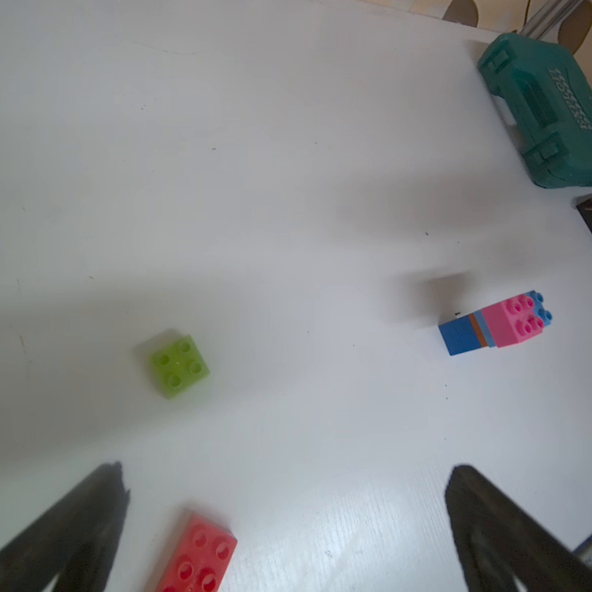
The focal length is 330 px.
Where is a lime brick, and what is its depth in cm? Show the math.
Position in the image: (179, 366)
Endpoints: (165, 344), (188, 387)
Apparent size = sqrt((188 - 165)^2 + (387 - 344)^2) = 49 px
True size ≈ 3.2 cm
Distance = focal length * true size / apparent size = 330 * 3.2 / 49 = 21.6 cm
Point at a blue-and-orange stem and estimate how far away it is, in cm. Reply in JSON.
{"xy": [463, 333], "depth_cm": 31.5}
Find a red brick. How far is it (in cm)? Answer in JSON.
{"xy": [196, 555], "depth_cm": 20.2}
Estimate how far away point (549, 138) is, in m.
0.467
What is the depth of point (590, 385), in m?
0.391
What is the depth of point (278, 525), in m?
0.235
